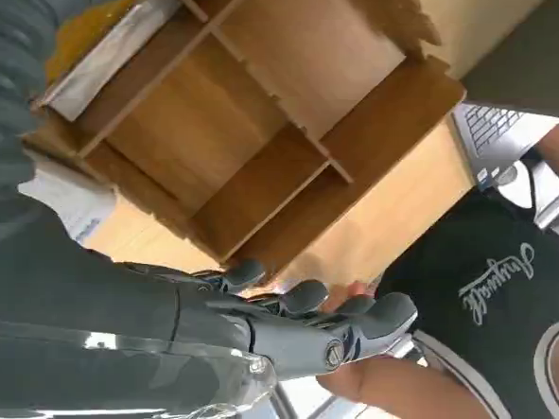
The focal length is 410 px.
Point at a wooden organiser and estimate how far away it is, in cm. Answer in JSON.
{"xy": [247, 163], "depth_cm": 29.3}
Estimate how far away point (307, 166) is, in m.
0.263
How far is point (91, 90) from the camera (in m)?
0.231
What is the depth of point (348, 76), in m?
0.294
